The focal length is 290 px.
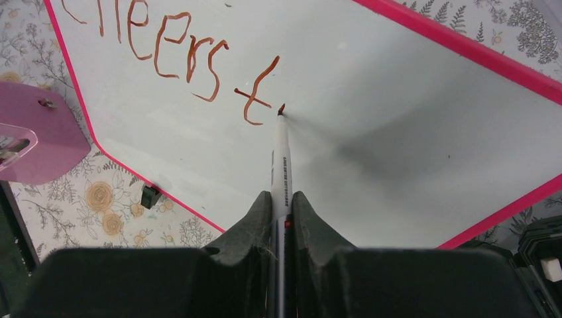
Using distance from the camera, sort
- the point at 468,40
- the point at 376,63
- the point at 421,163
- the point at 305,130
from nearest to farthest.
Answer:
the point at 468,40 → the point at 376,63 → the point at 421,163 → the point at 305,130

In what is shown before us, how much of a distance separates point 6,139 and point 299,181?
332 millimetres

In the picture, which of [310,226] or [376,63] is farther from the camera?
[376,63]

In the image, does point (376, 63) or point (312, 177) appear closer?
point (376, 63)

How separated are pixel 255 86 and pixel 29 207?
1.332ft

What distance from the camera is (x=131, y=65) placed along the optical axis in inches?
8.78

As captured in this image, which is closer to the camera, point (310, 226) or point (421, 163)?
point (310, 226)

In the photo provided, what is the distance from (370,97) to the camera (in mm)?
149

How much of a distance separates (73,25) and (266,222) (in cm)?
23.8

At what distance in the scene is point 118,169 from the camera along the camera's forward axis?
1.241 ft

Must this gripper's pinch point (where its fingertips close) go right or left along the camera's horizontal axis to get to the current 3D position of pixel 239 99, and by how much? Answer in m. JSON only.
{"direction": "left", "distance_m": 0.029}

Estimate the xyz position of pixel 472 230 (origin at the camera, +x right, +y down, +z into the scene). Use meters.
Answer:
(0.114, 0.042, 0.172)

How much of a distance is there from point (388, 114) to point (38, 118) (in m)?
0.395

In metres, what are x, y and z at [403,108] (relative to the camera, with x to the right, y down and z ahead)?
(0.061, -0.027, 0.145)

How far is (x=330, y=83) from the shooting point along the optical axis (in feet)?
0.507

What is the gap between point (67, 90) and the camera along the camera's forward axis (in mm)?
394

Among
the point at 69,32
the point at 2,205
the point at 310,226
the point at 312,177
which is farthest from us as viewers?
the point at 2,205

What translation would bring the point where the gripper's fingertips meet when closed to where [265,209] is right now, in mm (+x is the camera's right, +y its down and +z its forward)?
(-7, 1, -35)

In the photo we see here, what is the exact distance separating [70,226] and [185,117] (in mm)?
280

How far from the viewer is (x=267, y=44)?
6.21 inches

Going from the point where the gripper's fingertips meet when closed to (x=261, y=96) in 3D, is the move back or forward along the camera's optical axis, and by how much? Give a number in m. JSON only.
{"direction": "forward", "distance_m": 0.033}

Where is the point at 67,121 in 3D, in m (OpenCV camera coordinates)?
(-0.285, -0.054, 0.374)

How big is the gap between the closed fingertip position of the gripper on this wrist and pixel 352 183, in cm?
6.4

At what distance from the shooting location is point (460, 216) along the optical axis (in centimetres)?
17.0

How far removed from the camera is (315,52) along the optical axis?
148 mm

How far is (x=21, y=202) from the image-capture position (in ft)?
1.280

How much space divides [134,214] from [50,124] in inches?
5.81
